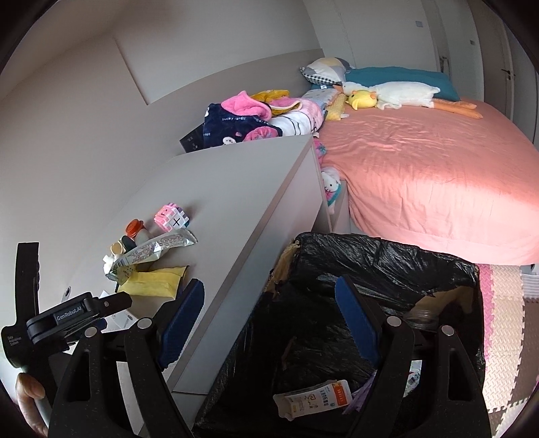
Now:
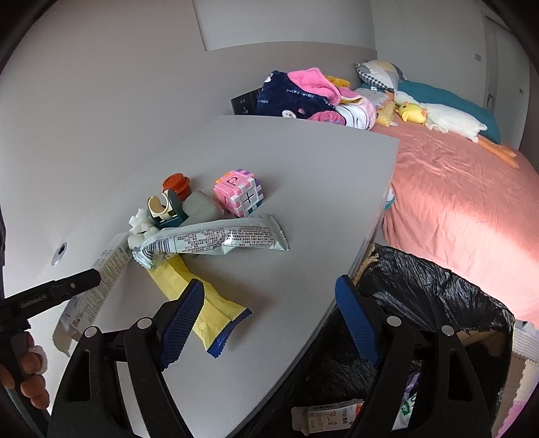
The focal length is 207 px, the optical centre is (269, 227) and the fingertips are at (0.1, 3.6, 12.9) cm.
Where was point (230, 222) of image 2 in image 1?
[156, 238]
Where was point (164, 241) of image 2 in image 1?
[120, 261]
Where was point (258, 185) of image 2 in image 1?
[181, 211]
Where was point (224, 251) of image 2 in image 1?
[157, 256]
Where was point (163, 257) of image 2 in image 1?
[124, 273]
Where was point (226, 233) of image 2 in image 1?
[154, 243]
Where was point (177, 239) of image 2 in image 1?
[127, 256]
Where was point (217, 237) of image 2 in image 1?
[149, 247]
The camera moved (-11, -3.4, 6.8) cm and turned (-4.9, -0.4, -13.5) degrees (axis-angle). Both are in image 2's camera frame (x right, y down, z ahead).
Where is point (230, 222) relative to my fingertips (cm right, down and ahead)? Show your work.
Same point in image 1: (156, 238)
Lens distortion: too large to triangulate
Depth by eye ≈ 17.8 cm
Right of the camera = (x - centre x) · depth / focal length = (230 - 269) · 17.8 / 207 = -3.4 cm
Down from the camera = (y - centre y) · depth / focal length = (222 - 227) · 17.8 / 207 = -0.4 cm
From the fingertips = (right, down, depth) - fingertips = (-3.4, -0.4, 17.8) - (0.1, 3.6, 12.9) = (-3.5, -4.0, 4.9) cm
Would closing now pinch that exact spot? no
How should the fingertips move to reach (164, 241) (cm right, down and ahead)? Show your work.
Same point in image 1: (120, 261)
Lens distortion: too large to triangulate
Depth by eye ≈ 15.1 cm
Right of the camera ≈ -8.5 cm
Down from the camera ≈ 1.2 cm
From the fingertips = (right, down, depth) - fingertips = (-8.5, 1.2, 15.1) - (0.1, 3.6, 12.9) = (-8.6, -2.4, 2.2) cm
Would closing now pinch that exact spot? no
